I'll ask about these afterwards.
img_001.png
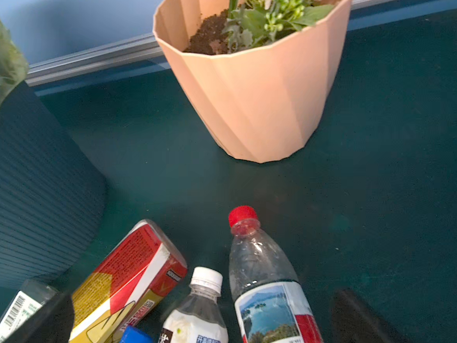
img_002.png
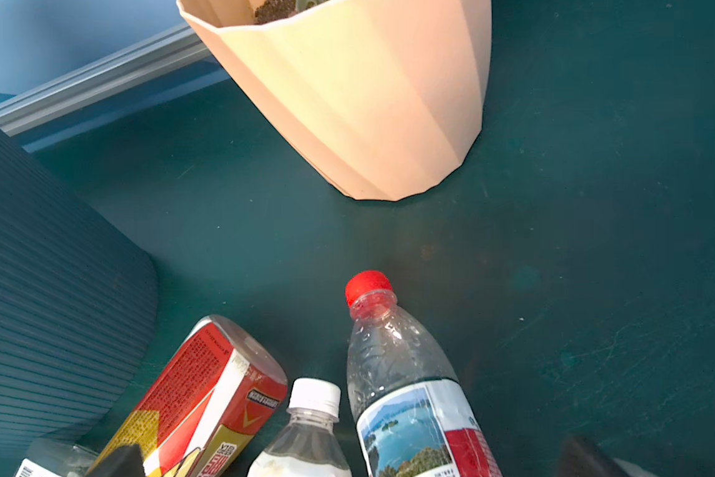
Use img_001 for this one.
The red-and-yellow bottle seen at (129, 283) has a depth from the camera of 254 mm.
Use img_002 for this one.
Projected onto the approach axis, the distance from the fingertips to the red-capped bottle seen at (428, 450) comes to 67 mm.
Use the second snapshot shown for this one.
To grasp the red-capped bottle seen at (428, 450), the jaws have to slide right.
